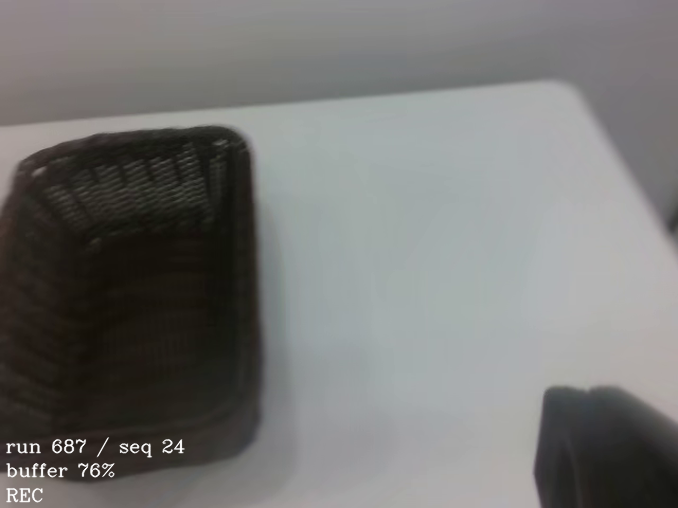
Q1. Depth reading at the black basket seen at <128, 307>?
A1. 518 mm

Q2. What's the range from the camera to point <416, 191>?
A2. 599 mm

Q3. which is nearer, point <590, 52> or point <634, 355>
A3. Point <634, 355>

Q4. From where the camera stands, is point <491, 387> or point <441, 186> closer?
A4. Point <491, 387>

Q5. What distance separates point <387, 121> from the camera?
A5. 666 mm

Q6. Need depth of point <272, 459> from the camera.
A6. 440 mm

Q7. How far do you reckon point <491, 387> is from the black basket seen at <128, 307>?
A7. 287 mm

